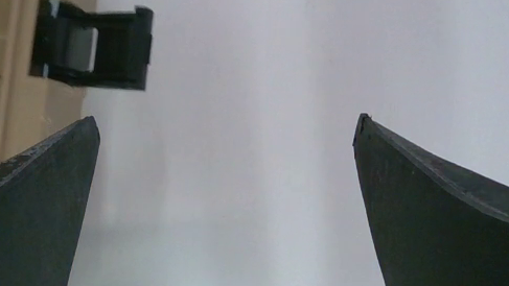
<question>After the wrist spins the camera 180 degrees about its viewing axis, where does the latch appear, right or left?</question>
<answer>Right.</answer>
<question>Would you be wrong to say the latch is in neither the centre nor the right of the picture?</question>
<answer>No.</answer>
